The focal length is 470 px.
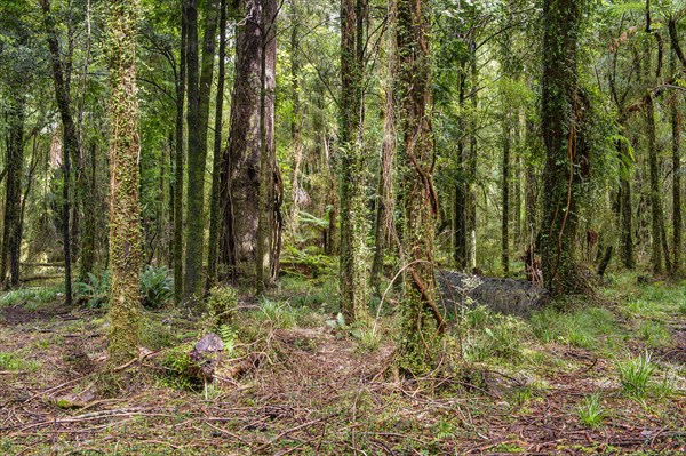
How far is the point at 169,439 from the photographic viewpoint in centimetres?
320

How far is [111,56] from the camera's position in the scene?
432 centimetres

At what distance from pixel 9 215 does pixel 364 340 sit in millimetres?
13655

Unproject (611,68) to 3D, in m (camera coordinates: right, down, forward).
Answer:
(8.88, -5.30, 15.51)

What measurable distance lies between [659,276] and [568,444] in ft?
42.6

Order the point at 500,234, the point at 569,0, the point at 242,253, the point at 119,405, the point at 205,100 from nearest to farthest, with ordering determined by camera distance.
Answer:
the point at 119,405 < the point at 205,100 < the point at 569,0 < the point at 242,253 < the point at 500,234

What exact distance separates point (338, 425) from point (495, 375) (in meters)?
1.93

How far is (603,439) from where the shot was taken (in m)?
3.17

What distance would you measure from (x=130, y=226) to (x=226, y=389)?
68.7 inches

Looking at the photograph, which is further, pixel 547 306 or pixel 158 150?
pixel 158 150

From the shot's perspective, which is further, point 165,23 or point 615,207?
point 615,207

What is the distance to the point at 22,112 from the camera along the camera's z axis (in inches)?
524

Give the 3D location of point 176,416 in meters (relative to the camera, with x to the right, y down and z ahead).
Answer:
(-1.27, 1.44, 3.58)

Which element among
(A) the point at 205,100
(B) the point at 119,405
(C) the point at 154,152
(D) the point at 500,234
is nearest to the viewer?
(B) the point at 119,405

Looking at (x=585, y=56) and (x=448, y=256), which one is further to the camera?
(x=448, y=256)

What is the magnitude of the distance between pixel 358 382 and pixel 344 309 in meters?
2.77

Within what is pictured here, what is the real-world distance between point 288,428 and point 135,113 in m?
3.12

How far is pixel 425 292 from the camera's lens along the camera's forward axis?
439 centimetres

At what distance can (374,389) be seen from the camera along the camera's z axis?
163 inches

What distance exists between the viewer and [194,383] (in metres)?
4.44

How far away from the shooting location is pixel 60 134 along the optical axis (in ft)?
50.0

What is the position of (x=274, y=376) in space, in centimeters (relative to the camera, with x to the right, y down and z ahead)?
(-67, 146, 460)

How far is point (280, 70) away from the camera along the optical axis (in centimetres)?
1539
